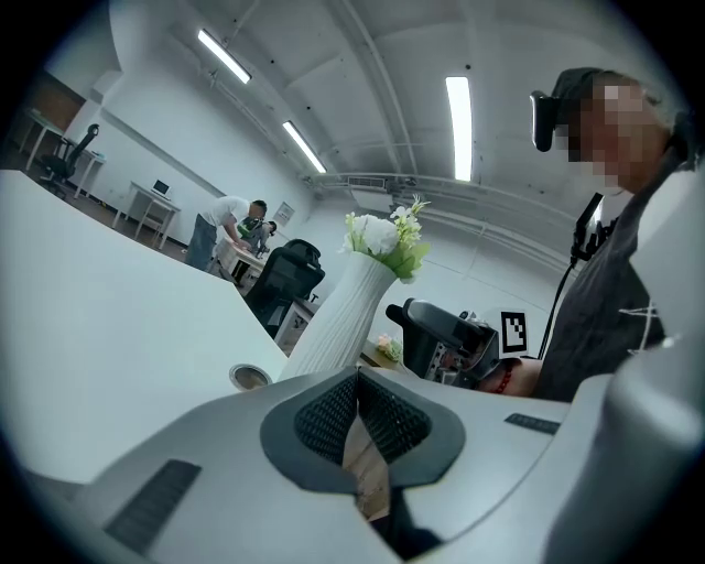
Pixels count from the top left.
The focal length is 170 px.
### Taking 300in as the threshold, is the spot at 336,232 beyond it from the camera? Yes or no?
No

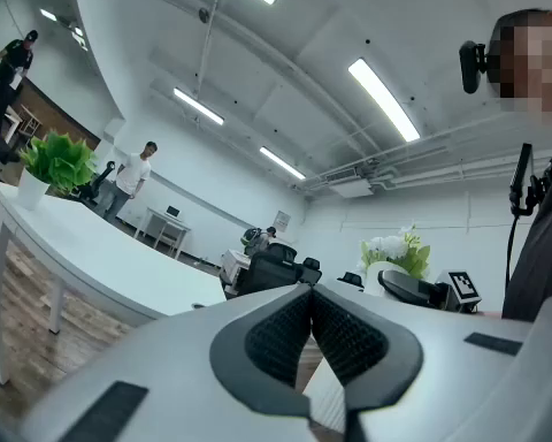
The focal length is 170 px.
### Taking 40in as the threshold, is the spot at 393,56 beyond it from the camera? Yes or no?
Yes

